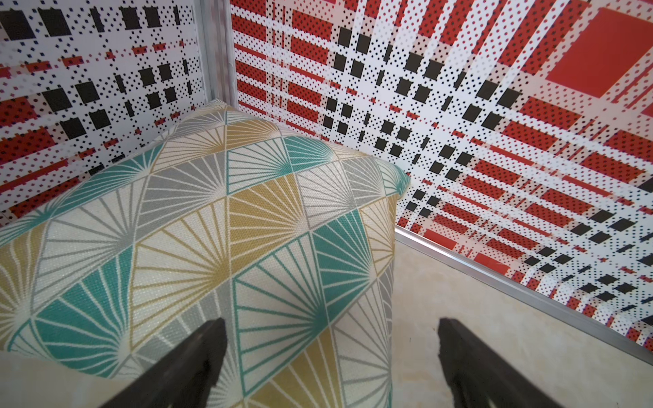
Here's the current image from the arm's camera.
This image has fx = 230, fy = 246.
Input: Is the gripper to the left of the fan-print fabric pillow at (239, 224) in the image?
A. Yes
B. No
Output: B. No
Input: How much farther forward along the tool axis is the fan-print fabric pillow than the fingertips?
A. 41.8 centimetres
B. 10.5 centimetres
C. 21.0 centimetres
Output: B. 10.5 centimetres
